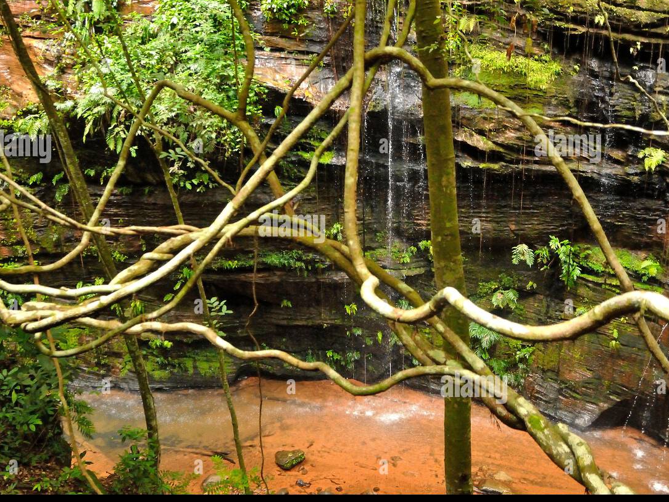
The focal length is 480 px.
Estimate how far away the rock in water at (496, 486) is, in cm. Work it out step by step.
Endpoints: (477, 485), (508, 485)
Real size ≈ 37.0 cm
Apparent size = 508 − 477 = 31 px
Depth = focal length × real size ÷ apparent size = 480 × 37.0 ÷ 31 = 572.9 cm
